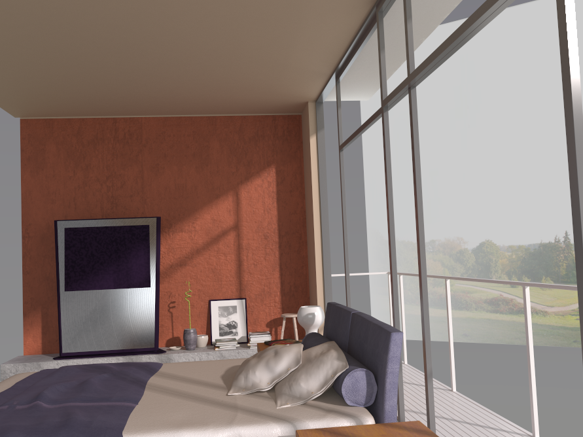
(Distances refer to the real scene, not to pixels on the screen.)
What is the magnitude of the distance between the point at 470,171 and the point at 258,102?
17484mm

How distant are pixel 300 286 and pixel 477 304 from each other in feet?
55.2

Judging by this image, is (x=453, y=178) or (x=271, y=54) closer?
(x=271, y=54)

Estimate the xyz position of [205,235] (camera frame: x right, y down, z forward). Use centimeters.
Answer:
(-108, 22, 726)

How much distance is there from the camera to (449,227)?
23097mm

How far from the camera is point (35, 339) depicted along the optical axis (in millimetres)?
6928

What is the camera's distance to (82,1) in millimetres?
4039

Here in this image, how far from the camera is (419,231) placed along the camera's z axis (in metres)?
3.68

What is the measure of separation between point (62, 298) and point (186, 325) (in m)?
1.49

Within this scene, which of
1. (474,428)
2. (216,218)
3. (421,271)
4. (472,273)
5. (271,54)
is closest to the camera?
(421,271)

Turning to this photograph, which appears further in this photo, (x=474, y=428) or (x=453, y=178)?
(x=453, y=178)

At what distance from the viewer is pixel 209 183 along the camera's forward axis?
24.0 feet

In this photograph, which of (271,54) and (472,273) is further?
(472,273)

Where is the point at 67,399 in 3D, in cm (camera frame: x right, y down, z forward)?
(-122, 98, 313)

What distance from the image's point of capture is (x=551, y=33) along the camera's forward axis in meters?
21.3

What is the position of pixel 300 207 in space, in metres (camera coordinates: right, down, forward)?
(0.11, -0.15, 7.44)

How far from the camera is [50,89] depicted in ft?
19.8

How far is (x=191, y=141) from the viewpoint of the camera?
7320 mm

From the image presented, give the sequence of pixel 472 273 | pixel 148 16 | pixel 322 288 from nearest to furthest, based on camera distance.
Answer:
pixel 148 16 → pixel 322 288 → pixel 472 273

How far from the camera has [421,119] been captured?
23.9 meters

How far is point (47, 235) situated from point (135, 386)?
4193 millimetres

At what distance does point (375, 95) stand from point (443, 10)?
20990 mm

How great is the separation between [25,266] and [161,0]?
425 cm
